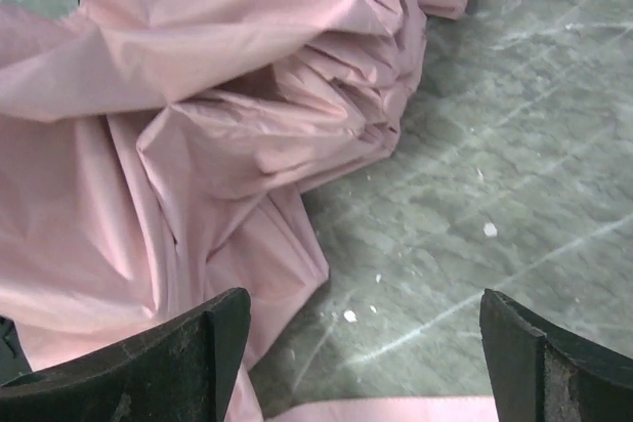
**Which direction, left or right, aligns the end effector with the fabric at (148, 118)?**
left

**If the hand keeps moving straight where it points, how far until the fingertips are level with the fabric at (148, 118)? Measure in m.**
0.100 m

